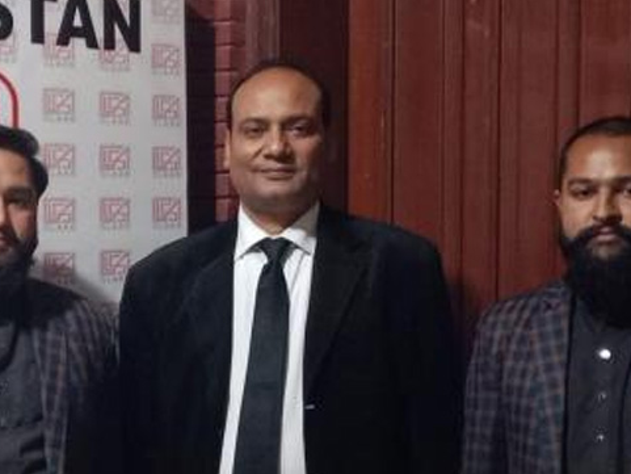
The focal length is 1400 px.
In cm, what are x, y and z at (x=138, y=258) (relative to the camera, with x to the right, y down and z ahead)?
(-44, 5, 345)

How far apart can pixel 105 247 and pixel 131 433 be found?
706 mm

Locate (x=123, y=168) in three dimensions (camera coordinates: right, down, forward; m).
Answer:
(-0.47, -0.17, 3.41)

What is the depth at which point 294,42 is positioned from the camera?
3.80 m

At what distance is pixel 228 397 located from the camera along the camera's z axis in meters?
2.70

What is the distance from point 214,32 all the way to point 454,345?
4.67ft

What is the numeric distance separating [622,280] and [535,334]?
0.60 feet

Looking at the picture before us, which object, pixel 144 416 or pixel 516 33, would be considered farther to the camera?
pixel 516 33

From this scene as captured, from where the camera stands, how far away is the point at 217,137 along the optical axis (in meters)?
3.86

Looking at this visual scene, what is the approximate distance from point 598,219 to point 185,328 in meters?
0.80

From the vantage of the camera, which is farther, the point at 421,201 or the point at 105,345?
the point at 421,201

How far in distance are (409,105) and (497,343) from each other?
1.29m

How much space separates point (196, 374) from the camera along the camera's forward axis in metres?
2.71

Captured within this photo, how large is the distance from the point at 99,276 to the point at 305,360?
0.85m

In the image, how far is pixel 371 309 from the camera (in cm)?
274

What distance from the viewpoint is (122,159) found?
341cm

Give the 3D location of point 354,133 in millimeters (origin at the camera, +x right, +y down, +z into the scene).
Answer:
(106, -286, 3913)

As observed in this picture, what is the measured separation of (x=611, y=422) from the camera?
2486 mm

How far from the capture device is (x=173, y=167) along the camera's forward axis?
354cm

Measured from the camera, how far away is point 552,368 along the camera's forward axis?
2547 millimetres

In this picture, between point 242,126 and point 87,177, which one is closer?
point 242,126
